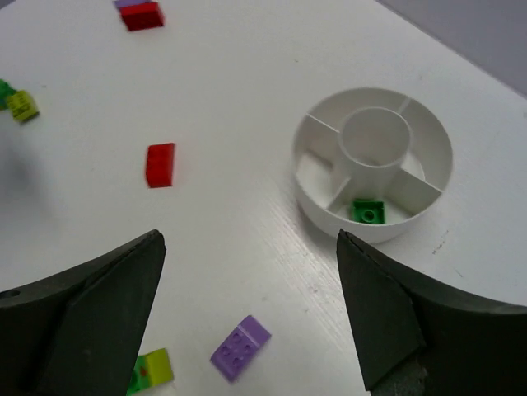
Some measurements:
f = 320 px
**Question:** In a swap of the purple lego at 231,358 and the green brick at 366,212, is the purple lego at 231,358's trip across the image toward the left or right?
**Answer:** right

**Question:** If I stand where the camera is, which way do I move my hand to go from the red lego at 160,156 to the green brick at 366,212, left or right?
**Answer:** right

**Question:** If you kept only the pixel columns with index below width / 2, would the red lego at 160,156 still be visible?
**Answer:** yes

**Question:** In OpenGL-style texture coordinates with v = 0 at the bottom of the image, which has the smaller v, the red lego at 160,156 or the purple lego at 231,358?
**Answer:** the purple lego

